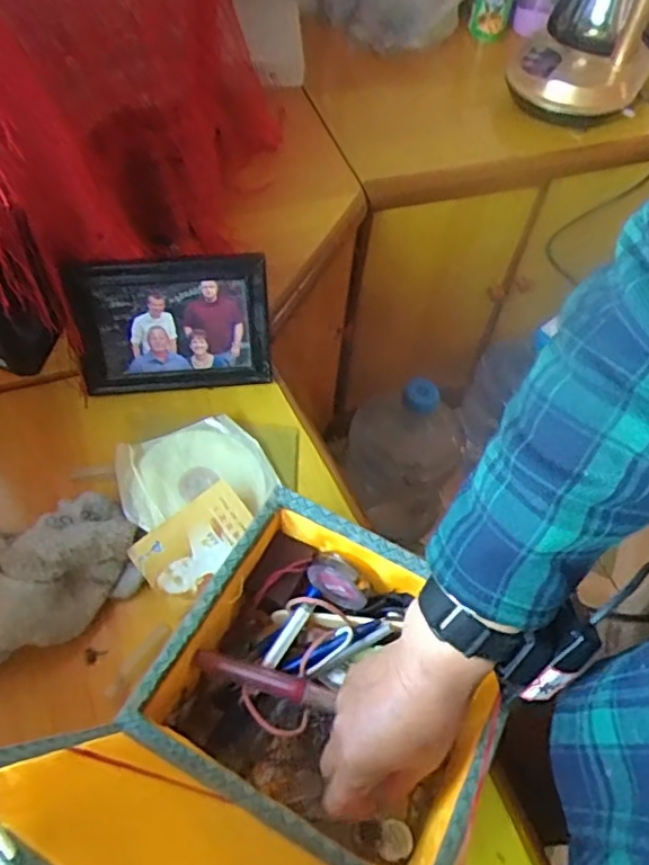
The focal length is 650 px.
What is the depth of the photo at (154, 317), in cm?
62.7
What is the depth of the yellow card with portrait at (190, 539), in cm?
55.4
